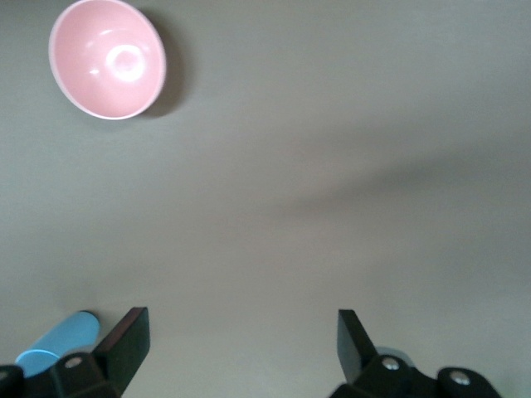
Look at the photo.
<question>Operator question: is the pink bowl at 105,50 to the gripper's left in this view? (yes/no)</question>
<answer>Yes</answer>
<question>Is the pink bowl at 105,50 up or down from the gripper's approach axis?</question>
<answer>up</answer>
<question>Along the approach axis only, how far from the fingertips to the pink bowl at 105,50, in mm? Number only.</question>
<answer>280</answer>
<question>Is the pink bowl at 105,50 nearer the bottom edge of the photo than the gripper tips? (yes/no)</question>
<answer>No</answer>
